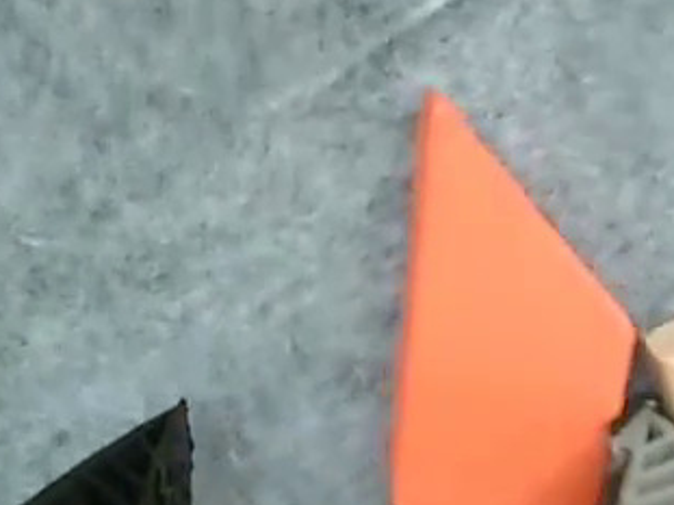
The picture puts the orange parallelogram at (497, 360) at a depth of 11.2cm.
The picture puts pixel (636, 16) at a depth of 11.0cm.
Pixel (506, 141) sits 11.4cm from the camera.
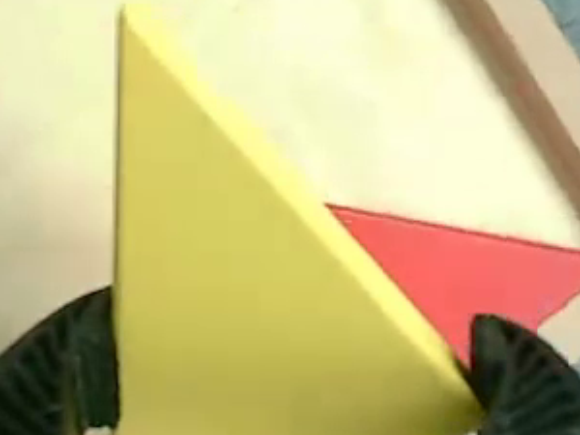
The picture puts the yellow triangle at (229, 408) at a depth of 11.3cm.
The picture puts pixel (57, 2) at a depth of 14.2cm.
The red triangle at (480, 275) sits 15.4cm from the camera.
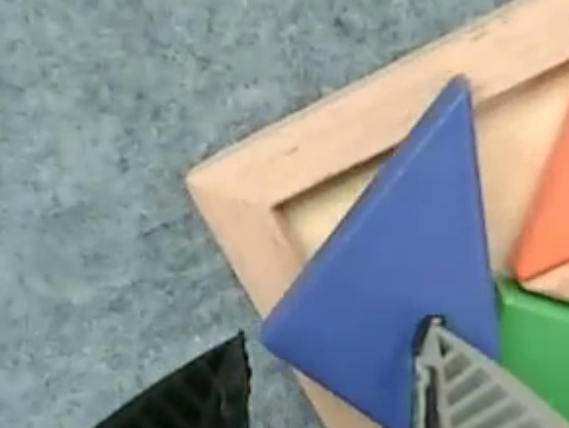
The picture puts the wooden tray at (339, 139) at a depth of 12.7cm.
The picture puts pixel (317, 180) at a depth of 12.9cm.
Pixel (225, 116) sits 13.6cm from the camera.
